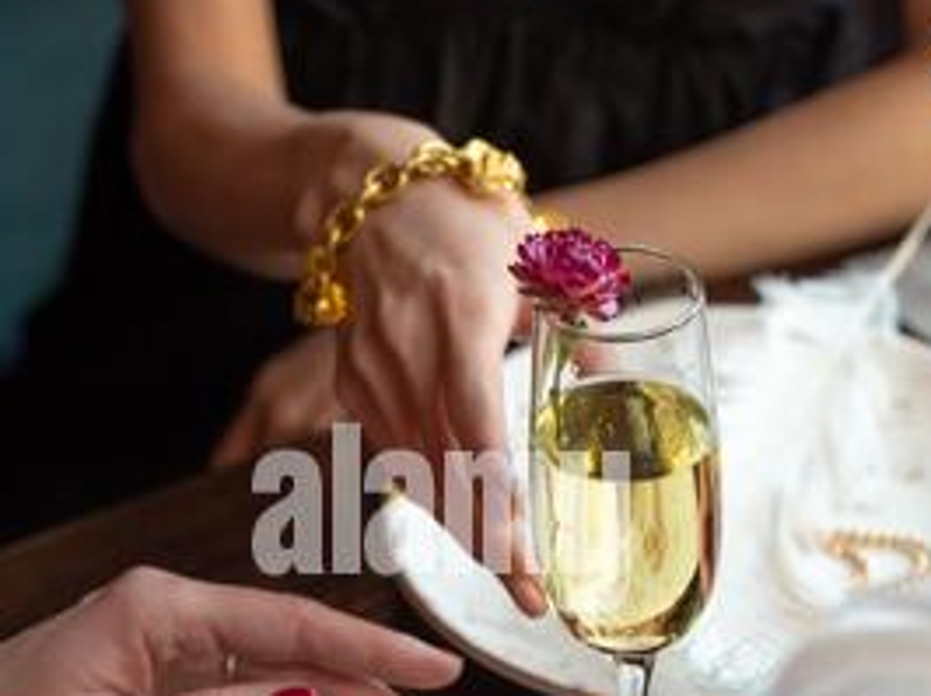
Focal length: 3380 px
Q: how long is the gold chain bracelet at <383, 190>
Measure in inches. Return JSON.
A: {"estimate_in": 3.2}
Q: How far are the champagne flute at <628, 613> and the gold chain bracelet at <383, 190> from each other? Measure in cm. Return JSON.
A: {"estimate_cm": 27.3}
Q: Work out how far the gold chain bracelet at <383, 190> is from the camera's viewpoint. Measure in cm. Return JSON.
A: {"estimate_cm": 111.1}
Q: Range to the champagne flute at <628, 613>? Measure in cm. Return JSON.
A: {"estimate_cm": 88.5}
